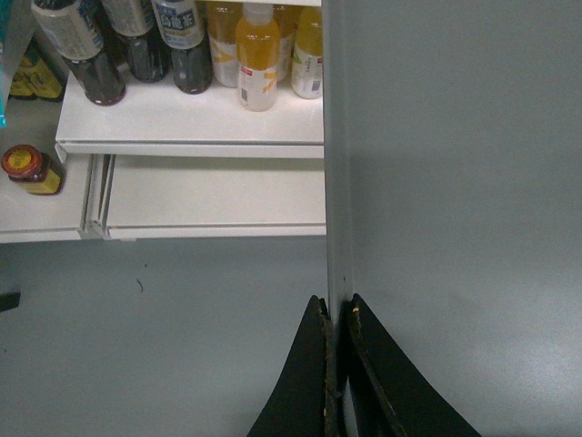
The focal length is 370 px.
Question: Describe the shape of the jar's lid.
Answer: The lid is round.

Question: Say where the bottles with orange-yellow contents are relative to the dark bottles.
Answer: They are next to the dark bottles, on the same white shelf.

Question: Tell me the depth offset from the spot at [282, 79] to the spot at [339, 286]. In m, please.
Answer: -0.547 m

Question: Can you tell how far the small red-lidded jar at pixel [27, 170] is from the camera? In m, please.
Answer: 0.698 m

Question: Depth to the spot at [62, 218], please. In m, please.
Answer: 0.774 m

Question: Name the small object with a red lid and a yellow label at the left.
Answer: a small jar

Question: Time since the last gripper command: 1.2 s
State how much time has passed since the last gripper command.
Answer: 1.2 s have passed since the last gripper command.

